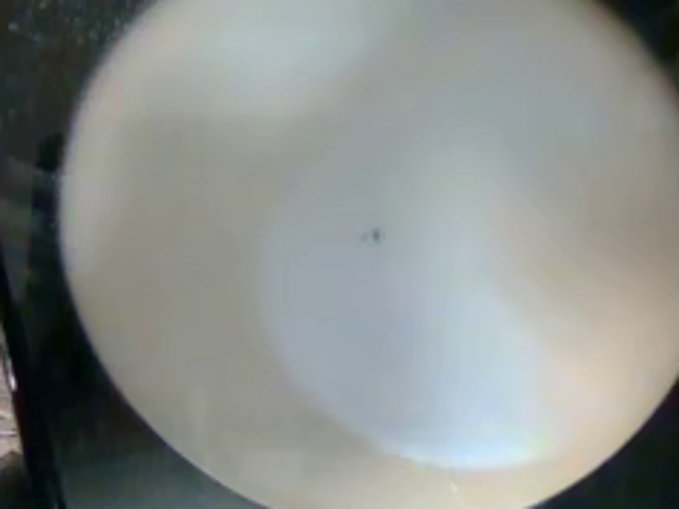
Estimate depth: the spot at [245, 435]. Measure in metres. 0.083
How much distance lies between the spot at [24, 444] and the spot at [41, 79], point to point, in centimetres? 3.4
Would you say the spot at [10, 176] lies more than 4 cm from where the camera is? yes
